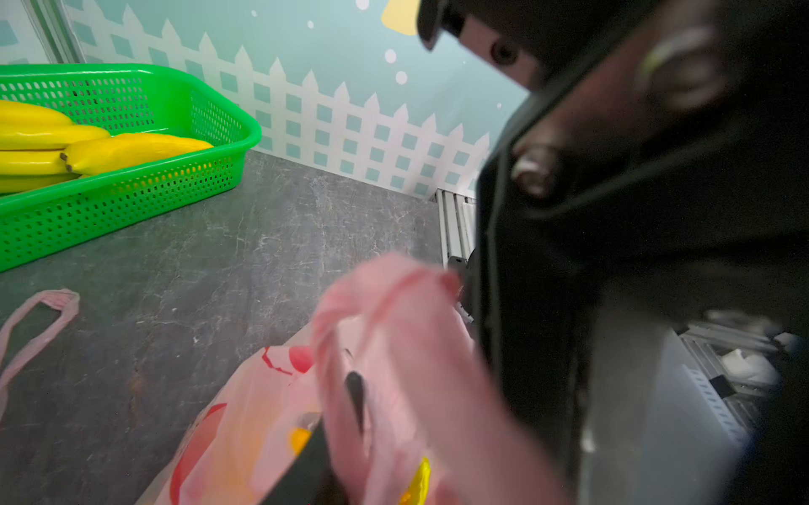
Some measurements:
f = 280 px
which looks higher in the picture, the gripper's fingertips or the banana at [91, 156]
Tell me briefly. The banana at [91, 156] is higher in the picture.
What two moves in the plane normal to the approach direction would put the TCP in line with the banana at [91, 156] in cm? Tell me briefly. It needs 35.5 cm to the left and 2.8 cm up.
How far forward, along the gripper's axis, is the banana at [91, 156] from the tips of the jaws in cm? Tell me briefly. 26.0 cm or so.
